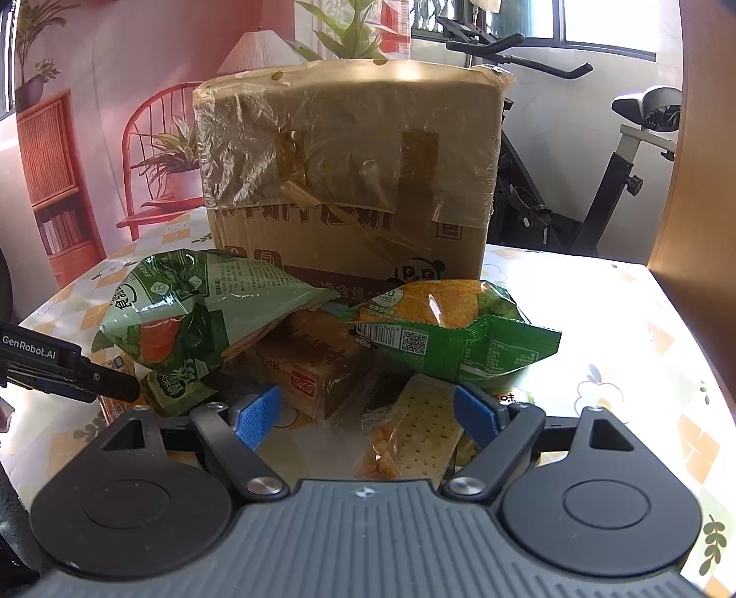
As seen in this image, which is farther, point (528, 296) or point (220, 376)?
point (528, 296)

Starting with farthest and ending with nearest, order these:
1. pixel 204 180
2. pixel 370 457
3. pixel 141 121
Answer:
pixel 141 121
pixel 204 180
pixel 370 457

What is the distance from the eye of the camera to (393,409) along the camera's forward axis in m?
0.197

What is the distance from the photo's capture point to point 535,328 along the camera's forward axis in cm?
17.3

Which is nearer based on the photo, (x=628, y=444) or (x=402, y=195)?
(x=628, y=444)

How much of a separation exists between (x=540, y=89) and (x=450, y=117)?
1231mm

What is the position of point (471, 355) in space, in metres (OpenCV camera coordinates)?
(0.065, 0.031, 0.199)

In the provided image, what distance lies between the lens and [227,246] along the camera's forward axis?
356 millimetres

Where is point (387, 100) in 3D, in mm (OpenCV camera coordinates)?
(17, -150, 222)

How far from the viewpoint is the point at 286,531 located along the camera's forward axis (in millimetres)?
44

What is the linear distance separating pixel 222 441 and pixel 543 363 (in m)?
0.267

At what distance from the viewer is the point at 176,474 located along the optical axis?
0.177 feet

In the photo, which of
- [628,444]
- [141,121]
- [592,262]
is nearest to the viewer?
[628,444]

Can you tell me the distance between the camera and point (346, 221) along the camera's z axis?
0.946 feet

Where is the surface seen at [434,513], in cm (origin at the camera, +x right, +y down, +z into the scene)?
(1.2, 3.5, 4.9)

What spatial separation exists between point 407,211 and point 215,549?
258 millimetres

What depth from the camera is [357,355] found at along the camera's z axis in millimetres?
235

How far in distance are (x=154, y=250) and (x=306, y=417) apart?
0.437 m

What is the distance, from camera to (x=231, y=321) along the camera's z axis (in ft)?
0.622

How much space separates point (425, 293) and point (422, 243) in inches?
3.03

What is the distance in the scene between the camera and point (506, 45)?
636 mm

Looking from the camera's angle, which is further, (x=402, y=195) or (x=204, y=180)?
(x=204, y=180)

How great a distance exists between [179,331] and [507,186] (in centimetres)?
113.8
